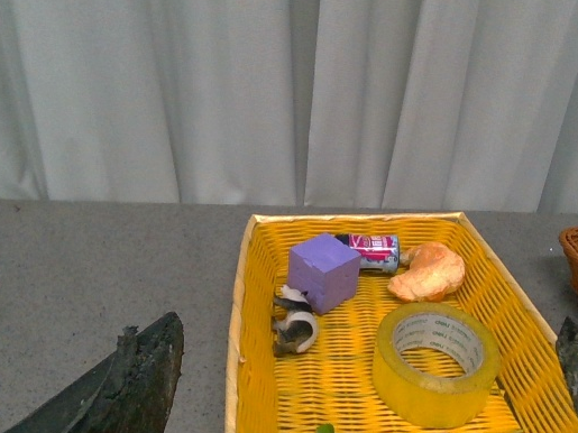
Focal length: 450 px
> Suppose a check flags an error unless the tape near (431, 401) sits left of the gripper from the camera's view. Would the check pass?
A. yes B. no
B
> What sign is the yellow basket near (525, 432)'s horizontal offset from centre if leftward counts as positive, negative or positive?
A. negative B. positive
A
